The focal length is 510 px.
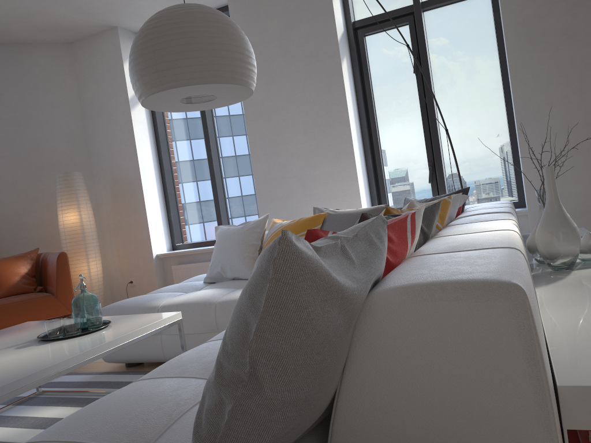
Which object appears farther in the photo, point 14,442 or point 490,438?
point 14,442

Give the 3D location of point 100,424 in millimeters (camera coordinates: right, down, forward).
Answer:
(-473, 493, 1244)

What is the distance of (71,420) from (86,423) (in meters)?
0.08

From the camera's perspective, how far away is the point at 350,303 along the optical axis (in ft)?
2.73

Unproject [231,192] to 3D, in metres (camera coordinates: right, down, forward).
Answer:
(-0.69, -0.31, 5.47)

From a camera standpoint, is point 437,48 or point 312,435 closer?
point 312,435

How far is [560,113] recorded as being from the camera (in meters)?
3.82

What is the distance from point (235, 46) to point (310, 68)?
2378 mm

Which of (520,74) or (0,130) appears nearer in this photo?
(520,74)

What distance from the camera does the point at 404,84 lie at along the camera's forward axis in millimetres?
4690

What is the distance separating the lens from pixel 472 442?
84 cm

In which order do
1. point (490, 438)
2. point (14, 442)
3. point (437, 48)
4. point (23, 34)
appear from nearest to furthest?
point (490, 438), point (14, 442), point (437, 48), point (23, 34)

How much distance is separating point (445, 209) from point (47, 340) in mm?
1842

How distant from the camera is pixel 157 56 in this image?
2174 millimetres

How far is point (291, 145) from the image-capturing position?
184 inches

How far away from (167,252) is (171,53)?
3469 mm

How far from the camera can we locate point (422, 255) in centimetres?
124

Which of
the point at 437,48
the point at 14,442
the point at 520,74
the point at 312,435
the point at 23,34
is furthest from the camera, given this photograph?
the point at 23,34

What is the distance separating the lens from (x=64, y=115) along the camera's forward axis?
5500mm

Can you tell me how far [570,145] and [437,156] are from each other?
1063mm

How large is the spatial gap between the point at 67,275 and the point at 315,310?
4137mm

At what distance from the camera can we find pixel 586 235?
6.62 ft

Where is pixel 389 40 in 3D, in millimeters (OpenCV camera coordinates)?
(868, -1664, 4706)
